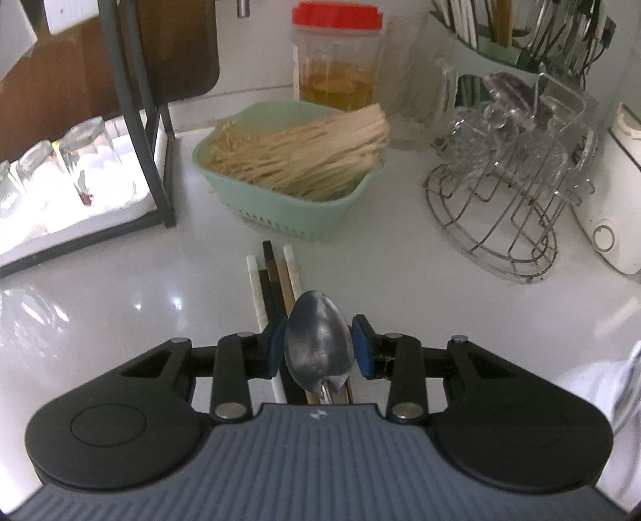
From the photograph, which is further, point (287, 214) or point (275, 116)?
point (275, 116)

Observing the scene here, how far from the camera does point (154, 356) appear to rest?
0.256 feet

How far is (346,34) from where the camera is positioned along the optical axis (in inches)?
8.99

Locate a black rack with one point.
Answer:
(160, 160)

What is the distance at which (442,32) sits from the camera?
0.861 feet

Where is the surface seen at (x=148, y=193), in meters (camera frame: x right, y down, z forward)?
(-0.156, -0.054, 0.238)

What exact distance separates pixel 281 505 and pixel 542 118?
0.331 meters

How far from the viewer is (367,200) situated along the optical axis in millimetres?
286

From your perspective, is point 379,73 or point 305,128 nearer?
point 305,128

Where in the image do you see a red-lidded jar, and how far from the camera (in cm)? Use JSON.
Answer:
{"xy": [336, 60], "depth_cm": 25.6}

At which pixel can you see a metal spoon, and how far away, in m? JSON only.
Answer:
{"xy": [318, 348], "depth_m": 0.150}

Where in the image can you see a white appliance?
(613, 224)

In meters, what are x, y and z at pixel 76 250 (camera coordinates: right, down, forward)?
(-0.239, -0.002, 0.223)

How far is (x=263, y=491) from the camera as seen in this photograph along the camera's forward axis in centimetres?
3.9

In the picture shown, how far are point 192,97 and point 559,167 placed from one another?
388 mm

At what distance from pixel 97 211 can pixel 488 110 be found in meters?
0.368

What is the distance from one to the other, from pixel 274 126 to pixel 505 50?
1.048 feet

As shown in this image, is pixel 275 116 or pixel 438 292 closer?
pixel 438 292

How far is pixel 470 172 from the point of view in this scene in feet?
0.809

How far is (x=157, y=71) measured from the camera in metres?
0.211

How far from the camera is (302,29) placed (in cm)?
23.0
